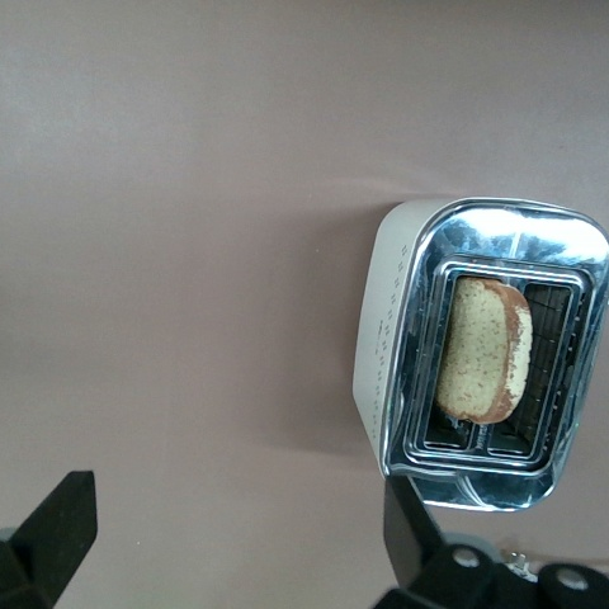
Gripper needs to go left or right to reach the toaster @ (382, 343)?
right

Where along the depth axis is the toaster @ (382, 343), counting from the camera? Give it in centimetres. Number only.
41.2

